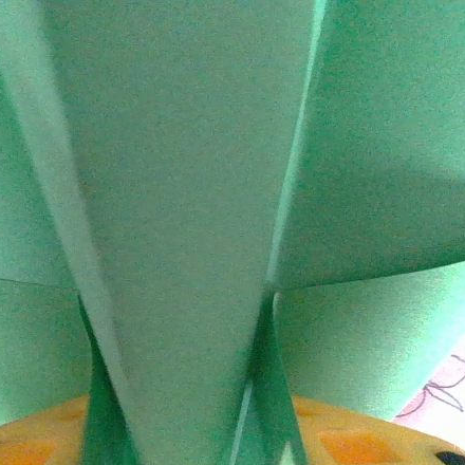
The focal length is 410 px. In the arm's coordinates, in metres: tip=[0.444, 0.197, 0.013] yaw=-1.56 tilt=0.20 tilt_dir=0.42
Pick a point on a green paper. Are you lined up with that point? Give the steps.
Green paper: pixel (1, 348)
Spot straight below the gripper: (189, 410)
Offset right in the image ~ -0.037 m
Offset up in the image ~ 0.019 m
Image right, in the arm's axes = (cos(yaw), sin(yaw)) = (cos(-1.56), sin(-1.56)) = (0.011, -1.000)
Image up, in the arm's axes = (-sin(yaw), cos(yaw)) = (1.000, 0.011)
Move = offset right * image right + offset up * image up = -0.037 * (0.011, -1.000) + 0.019 * (1.000, 0.011) = (0.019, 0.037) m
New position = tip + move = (0.444, 0.197) + (0.019, 0.037) = (0.463, 0.234) m
Length of the move = sqrt(0.019**2 + 0.037**2) = 0.042 m
Lined up (within 0.02 m)? 0.042 >= 0.02, so no
